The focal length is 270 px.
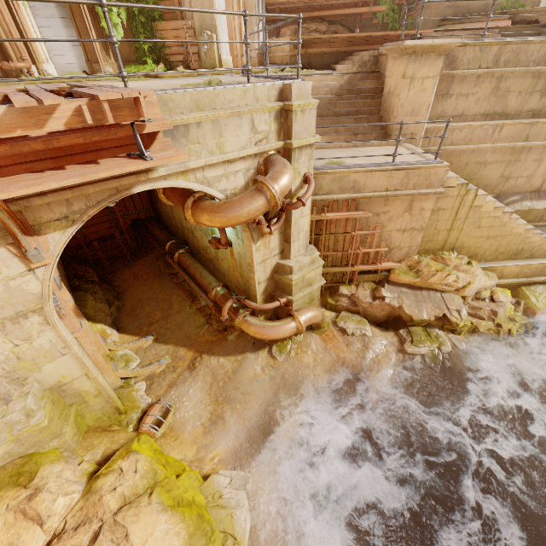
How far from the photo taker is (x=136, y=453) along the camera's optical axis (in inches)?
210

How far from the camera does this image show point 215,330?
852 centimetres

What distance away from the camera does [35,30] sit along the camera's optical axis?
1017cm

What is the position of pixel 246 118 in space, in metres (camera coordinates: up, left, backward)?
(2.84, 0.49, -5.02)

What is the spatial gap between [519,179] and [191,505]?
14411 millimetres

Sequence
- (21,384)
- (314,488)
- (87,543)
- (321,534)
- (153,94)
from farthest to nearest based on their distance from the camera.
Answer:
(314,488) → (321,534) → (21,384) → (87,543) → (153,94)

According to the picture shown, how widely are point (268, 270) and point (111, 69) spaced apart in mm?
11657

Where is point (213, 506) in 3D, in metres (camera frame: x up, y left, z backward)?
(-4.49, 1.14, -5.25)

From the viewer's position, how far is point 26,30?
983cm

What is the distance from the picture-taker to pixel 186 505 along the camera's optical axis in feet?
16.5

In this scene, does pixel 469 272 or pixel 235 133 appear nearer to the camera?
pixel 235 133

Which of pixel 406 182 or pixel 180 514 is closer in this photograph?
pixel 180 514

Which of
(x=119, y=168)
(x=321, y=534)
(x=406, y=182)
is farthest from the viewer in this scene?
(x=406, y=182)

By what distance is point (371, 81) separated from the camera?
31.7ft

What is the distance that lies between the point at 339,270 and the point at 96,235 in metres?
10.4

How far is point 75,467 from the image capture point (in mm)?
4871

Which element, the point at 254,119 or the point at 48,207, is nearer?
the point at 48,207

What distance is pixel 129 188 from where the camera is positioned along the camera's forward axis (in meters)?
4.32

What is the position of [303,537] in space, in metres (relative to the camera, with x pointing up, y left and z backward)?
(-5.11, -0.58, -5.27)

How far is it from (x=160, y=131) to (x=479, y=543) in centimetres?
958

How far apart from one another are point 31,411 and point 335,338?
7.16 m

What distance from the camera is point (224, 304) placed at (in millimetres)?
7703

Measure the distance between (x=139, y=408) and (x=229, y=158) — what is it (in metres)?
6.13
